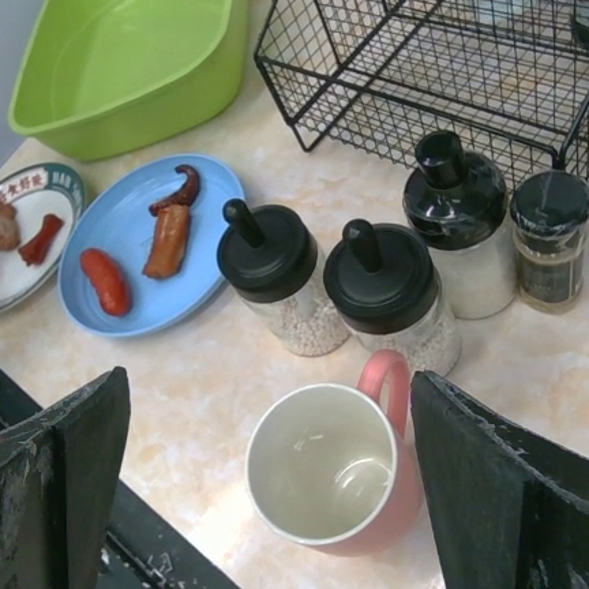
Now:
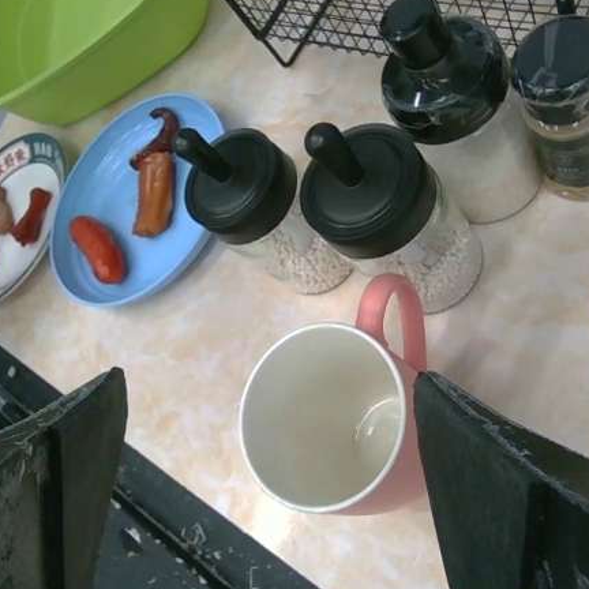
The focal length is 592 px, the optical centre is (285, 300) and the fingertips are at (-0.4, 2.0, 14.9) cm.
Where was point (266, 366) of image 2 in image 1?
[277, 411]
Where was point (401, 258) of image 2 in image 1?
[396, 338]
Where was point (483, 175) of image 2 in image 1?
[472, 280]
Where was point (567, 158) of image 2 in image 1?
[544, 279]
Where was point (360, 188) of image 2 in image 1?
[378, 275]
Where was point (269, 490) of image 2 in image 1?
[266, 519]
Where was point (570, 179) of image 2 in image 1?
[542, 294]
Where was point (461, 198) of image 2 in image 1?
[452, 295]
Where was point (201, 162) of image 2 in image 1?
[241, 228]
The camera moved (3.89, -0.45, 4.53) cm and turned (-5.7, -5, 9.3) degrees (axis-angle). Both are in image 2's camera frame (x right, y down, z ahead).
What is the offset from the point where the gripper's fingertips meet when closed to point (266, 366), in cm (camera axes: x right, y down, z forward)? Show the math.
In image 1: (277, 411)
Lens distortion: small
Without the rotation = (277, 411) rotated by (5.7, 5, -9.3) degrees = (341, 347)
Parallax in x = 341 - 266 = 75 px
Pixels from centre = 341 - 285 = 56 px
Depth = (focal length · move right - pixels from centre · move ahead) / parallax = (592 · 3.89 - 56 · 4.53) / 75 = (2302.88 - 253.68) / 75 = 2049.2 / 75 = 27.3 cm
Right of the camera = (x - centre x) · depth / focal length = (266 - 285) · 27.3 / 592 = -0.9 cm
Down from the camera = (y - centre y) · depth / focal length = (366 - 300) · 27.3 / 592 = 3.0 cm
From the fingertips = (right, down, depth) - fingertips = (-0.9, 3.0, 27.3) - (-0.4, 2.0, 14.9) = (-0.5, 1.0, 12.4) cm
Between the fingers? no
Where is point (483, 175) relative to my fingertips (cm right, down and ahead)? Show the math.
In image 1: (472, 280)
Lens distortion: small
Without the rotation = (472, 280) rotated by (5.7, 5, -9.3) degrees = (522, 184)
Parallax in x = 522 - 483 = 39 px
Pixels from centre = 522 - 285 = 237 px
Depth = (focal length · move right - pixels from centre · move ahead) / parallax = (592 · 3.89 - 237 · 4.53) / 39 = (2302.88 - 1073.61) / 39 = 1229.27 / 39 = 31.5 cm
Right of the camera = (x - centre x) · depth / focal length = (483 - 285) · 31.5 / 592 = 10.5 cm
Down from the camera = (y - centre y) · depth / focal length = (175 - 300) · 31.5 / 592 = -6.7 cm
From the fingertips = (right, down, depth) - fingertips = (10.5, -6.7, 31.5) - (-0.4, 2.0, 14.9) = (10.9, -8.7, 16.6) cm
Between the fingers? no
